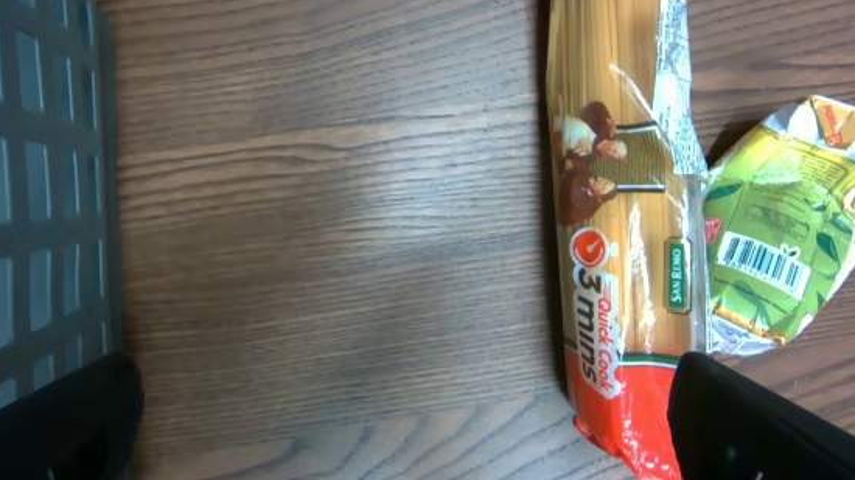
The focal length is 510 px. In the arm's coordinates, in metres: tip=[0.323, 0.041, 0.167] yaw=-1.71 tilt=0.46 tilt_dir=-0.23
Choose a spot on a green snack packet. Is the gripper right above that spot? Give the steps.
Green snack packet: at (796, 194)
Going straight down, the gripper lands at: (378, 267)
Error right in the image ≈ 0.196 m
Error up in the image ≈ 0.040 m
Image right, in the arm's axes = (cos(yaw), sin(yaw)) = (cos(-1.71), sin(-1.71)) = (-0.139, -0.990)
Image up, in the arm's axes = (-sin(yaw), cos(yaw)) = (0.990, -0.139)
Move = error right × image right + error up × image up = 0.196 × (-0.139, -0.990) + 0.040 × (0.990, -0.139) = (0.012, -0.200) m
New position = tip + move = (0.323, 0.041) + (0.012, -0.200) = (0.335, -0.159) m
Length of the move = √(0.012² + (-0.200)²) = 0.200 m
Lined up (within 0.02 m)? 0.200 ≥ 0.02, so no
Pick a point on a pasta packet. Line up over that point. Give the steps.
Pasta packet: at (628, 153)
Going straight down, the gripper lands at: (378, 267)
Error right in the image ≈ 0.109 m
Error up in the image ≈ 0.057 m
Image right, in the arm's axes = (cos(yaw), sin(yaw)) = (cos(-1.71), sin(-1.71)) = (-0.139, -0.990)
Image up, in the arm's axes = (-sin(yaw), cos(yaw)) = (0.990, -0.139)
Move = error right × image right + error up × image up = 0.109 × (-0.139, -0.990) + 0.057 × (0.990, -0.139) = (0.041, -0.116) m
New position = tip + move = (0.323, 0.041) + (0.041, -0.116) = (0.364, -0.075) m
Length of the move = √(0.041² + (-0.116)²) = 0.123 m
Already lined up (within 0.02 m)? 0.123 ≥ 0.02, so no
